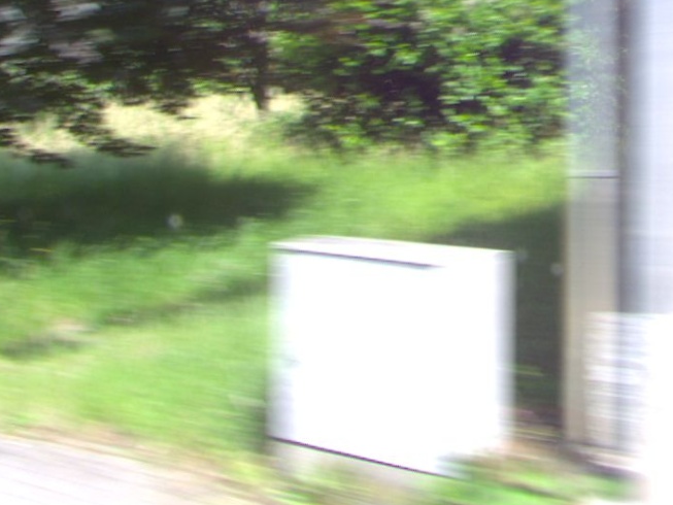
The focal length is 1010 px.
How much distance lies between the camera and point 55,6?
7.79 m

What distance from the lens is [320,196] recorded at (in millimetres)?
12293

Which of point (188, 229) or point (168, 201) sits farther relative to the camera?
point (168, 201)

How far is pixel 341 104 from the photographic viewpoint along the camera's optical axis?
17.2 meters

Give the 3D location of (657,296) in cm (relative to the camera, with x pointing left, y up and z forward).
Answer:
(-109, -15, 334)

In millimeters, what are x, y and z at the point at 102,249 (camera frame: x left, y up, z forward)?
(2138, 48, 9925)

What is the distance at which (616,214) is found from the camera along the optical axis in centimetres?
391

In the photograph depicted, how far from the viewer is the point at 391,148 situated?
16.2 metres

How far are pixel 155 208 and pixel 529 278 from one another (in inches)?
292

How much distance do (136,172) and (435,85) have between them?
495 cm

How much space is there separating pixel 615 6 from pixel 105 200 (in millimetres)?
10274

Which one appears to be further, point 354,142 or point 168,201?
point 354,142

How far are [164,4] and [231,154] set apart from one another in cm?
800

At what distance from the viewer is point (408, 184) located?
13520mm

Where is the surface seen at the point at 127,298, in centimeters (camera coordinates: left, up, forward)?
(156, -32, 816)

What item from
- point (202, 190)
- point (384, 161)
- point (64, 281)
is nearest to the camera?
point (64, 281)

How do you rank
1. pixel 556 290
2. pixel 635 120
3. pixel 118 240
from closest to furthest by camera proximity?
pixel 635 120
pixel 556 290
pixel 118 240

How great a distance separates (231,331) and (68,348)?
5.89 ft

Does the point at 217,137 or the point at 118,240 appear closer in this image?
the point at 118,240

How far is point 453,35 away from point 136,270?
7758 mm

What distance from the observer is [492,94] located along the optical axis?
15.5m

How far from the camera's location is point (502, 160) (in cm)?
1422

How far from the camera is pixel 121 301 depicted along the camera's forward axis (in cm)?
810
